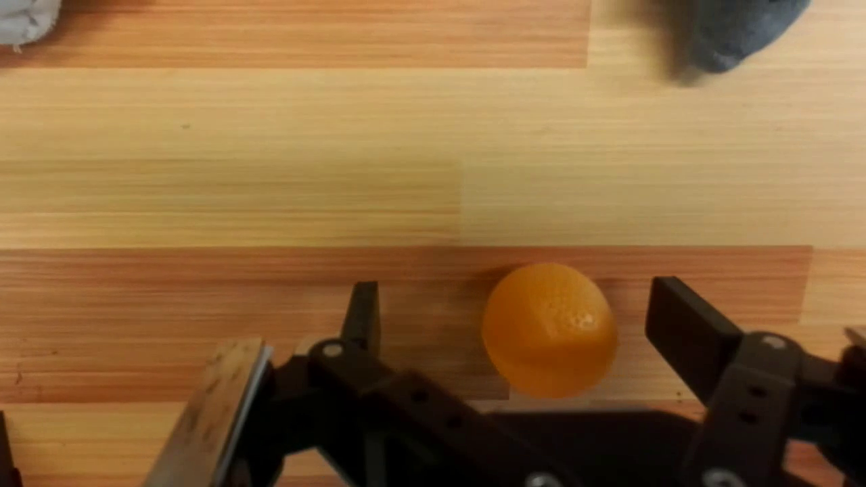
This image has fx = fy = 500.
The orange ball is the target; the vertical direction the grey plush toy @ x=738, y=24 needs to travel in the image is down.
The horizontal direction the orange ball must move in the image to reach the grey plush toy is right.
